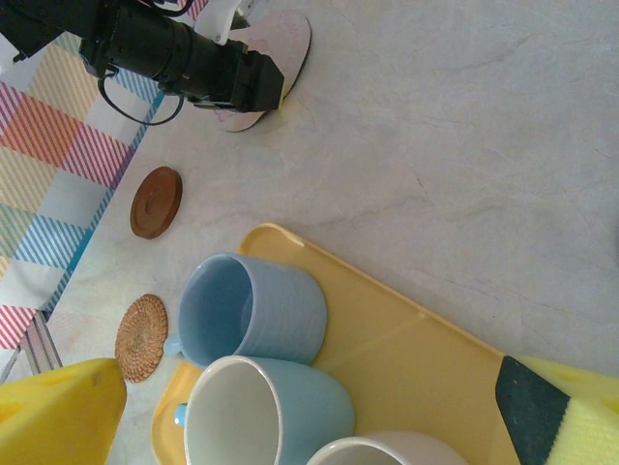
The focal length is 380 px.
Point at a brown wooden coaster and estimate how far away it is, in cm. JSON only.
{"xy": [158, 198], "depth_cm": 54.5}
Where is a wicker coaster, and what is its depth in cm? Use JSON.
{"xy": [142, 331], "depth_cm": 47.9}
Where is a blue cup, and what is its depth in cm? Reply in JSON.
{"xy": [228, 294], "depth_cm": 35.4}
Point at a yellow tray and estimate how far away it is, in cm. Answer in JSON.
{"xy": [416, 373], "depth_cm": 27.1}
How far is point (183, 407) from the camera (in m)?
0.271
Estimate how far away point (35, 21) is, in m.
0.266
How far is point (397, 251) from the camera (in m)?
0.311
